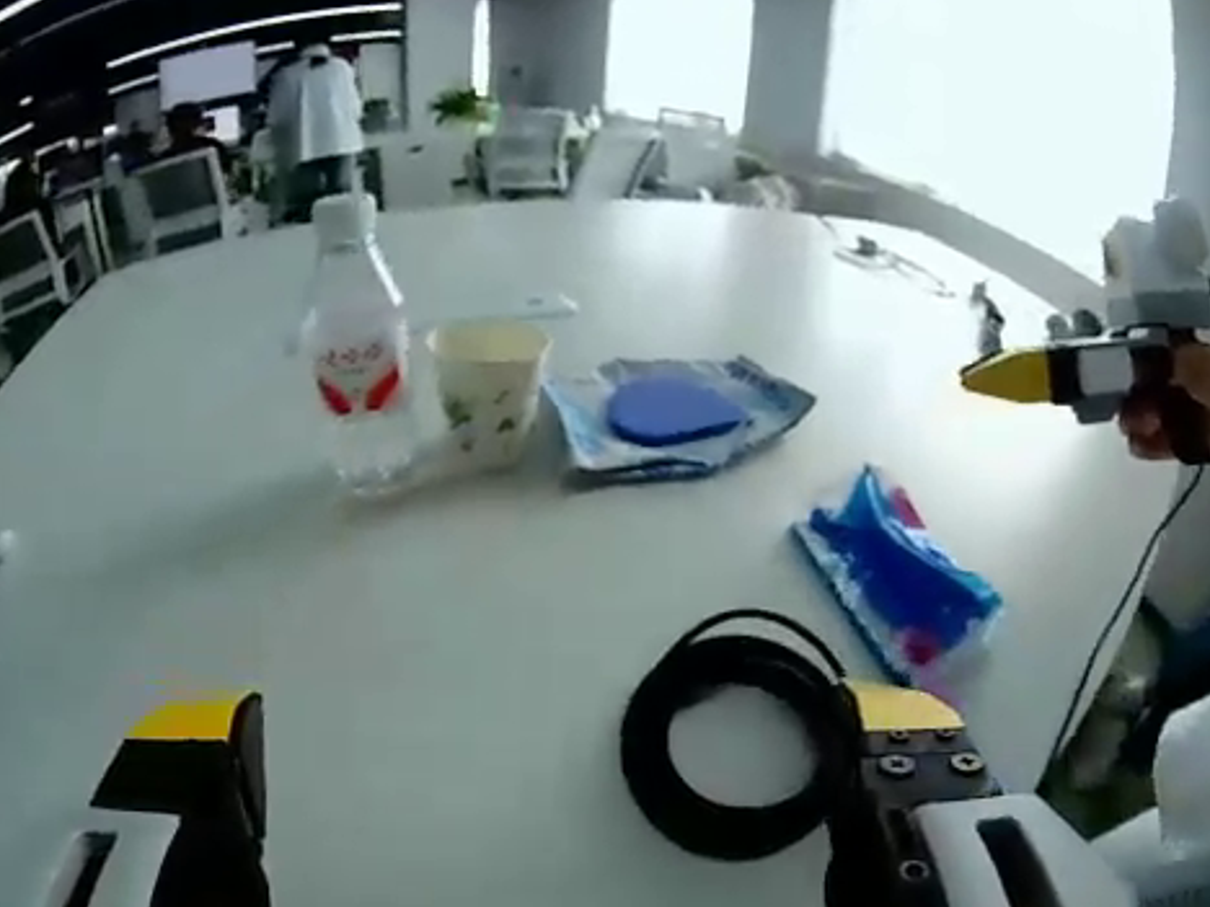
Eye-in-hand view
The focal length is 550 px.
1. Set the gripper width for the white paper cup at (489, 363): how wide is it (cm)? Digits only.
5.8
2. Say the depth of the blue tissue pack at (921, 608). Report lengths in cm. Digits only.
24.1
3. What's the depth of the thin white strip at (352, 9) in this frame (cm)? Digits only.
379.9
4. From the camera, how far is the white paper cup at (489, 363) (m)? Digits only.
0.299
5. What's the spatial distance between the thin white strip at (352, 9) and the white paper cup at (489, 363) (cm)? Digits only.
589.7
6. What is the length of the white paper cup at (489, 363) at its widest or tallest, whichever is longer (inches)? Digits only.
3.7
